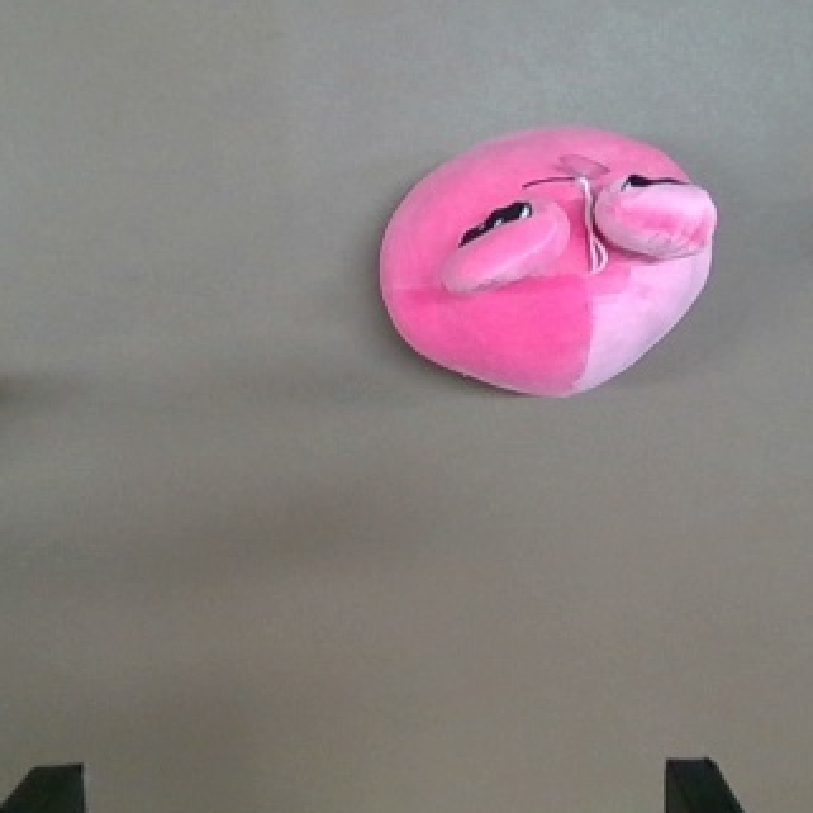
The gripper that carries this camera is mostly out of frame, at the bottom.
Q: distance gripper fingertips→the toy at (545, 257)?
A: 331 millimeters
